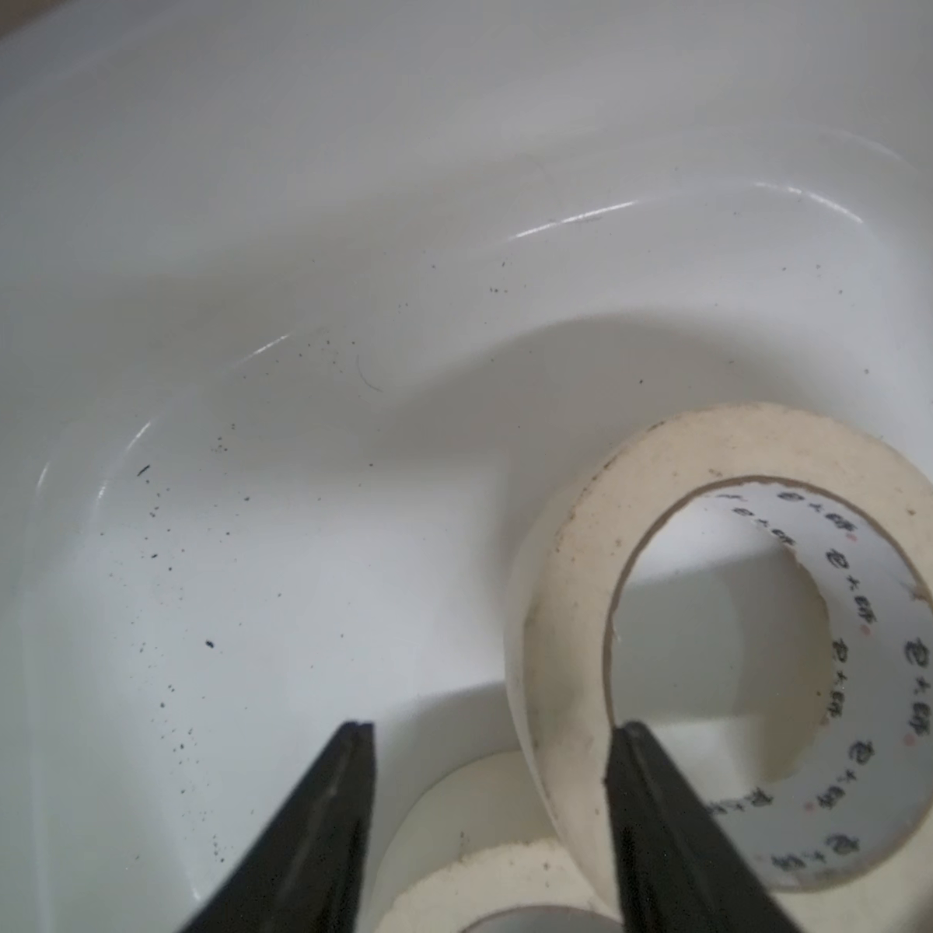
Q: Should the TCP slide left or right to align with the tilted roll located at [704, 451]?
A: Right.
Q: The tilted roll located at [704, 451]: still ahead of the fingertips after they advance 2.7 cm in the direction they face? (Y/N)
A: Y.
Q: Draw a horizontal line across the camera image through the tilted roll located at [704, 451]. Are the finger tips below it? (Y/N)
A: Y.
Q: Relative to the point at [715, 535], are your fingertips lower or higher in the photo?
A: Lower.
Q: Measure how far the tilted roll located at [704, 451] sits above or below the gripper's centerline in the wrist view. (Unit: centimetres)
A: Up by 3.6 cm.
